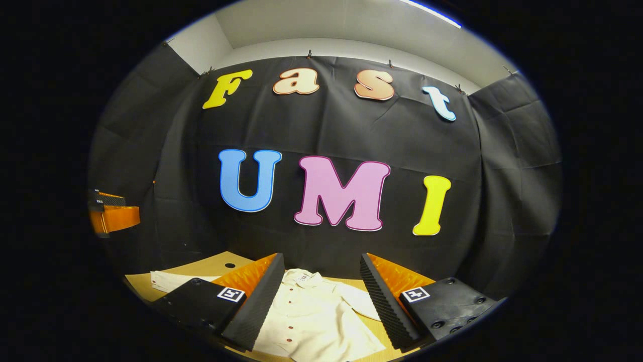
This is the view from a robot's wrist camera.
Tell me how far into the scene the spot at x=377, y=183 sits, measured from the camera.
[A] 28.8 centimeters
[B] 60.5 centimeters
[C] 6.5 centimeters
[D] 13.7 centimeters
B
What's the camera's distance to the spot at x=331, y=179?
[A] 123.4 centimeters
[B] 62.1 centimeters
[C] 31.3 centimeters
B
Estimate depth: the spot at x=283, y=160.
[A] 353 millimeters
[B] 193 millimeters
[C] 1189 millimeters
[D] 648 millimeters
D
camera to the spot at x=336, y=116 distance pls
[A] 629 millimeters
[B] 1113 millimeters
A
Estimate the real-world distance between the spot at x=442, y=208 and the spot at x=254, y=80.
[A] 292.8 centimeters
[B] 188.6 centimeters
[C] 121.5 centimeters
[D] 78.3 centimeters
C
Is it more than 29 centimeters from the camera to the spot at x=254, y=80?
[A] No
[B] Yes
B
